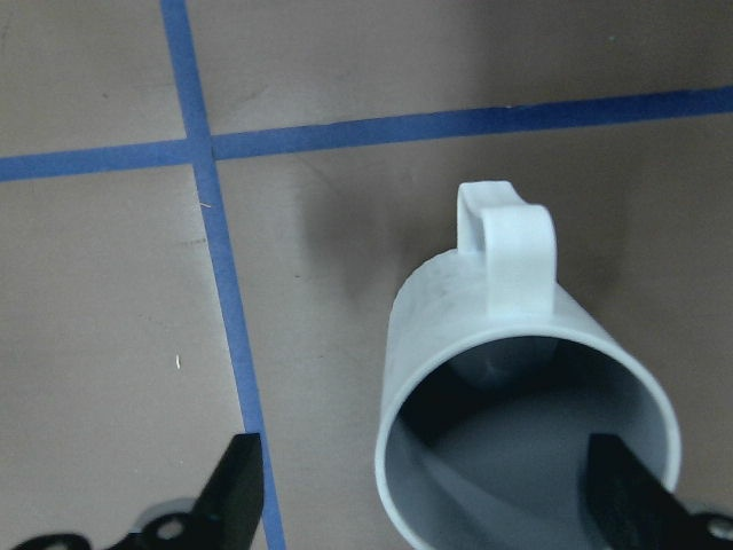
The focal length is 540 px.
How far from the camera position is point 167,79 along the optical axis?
209 mm

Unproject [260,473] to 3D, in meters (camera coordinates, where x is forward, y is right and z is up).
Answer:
(0.136, -0.029, -0.051)

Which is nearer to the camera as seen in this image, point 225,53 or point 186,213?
point 225,53

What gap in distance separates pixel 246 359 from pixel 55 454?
0.390ft

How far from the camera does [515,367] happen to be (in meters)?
0.230

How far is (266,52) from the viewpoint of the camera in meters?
0.204

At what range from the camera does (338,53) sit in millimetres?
203

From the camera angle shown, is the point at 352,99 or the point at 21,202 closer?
the point at 352,99

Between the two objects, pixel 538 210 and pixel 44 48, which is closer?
pixel 538 210

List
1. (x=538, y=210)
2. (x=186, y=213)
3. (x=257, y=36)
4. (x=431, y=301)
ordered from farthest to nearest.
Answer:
(x=186, y=213) → (x=257, y=36) → (x=431, y=301) → (x=538, y=210)

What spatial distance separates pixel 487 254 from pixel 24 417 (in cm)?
25.2

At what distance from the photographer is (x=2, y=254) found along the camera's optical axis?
0.778ft

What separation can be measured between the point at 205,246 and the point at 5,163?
89mm

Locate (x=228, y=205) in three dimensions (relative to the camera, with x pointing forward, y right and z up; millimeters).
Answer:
(225, -62, 29)

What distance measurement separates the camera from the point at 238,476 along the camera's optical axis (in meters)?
0.117

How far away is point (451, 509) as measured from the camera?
180mm

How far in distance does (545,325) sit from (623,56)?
4.88 inches

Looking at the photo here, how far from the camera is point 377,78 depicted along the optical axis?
0.205 meters

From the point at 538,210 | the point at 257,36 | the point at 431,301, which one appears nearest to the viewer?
the point at 538,210

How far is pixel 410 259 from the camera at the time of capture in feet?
0.753

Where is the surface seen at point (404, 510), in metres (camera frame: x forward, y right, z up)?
(0.161, 0.009, -0.071)

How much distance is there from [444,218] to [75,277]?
166 millimetres

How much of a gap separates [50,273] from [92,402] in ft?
0.221
